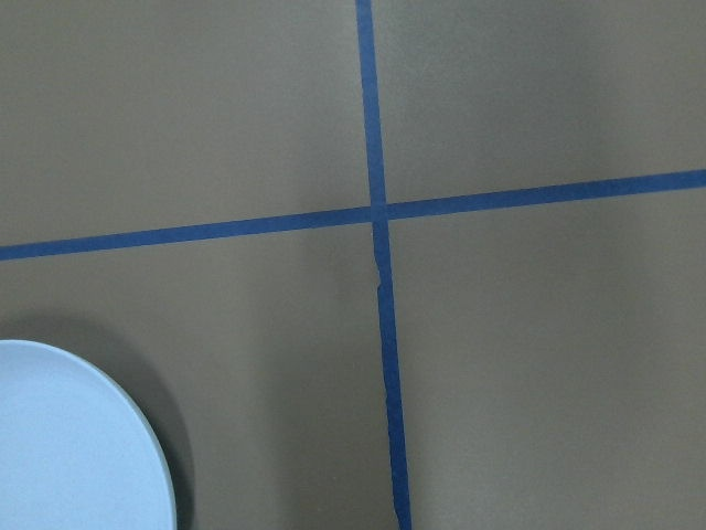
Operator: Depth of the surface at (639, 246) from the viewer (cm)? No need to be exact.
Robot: Maybe 29 centimetres.
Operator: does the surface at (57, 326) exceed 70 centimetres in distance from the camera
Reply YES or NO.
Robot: NO.
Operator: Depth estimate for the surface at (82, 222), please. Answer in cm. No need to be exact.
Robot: The surface at (82, 222) sits about 36 centimetres away.
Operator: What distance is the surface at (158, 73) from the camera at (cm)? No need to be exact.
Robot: The camera is 35 centimetres from the surface at (158, 73).
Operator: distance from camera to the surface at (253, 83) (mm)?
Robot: Somewhere near 340 millimetres.
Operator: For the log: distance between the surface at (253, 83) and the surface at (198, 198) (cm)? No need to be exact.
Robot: I'd say 8 centimetres.
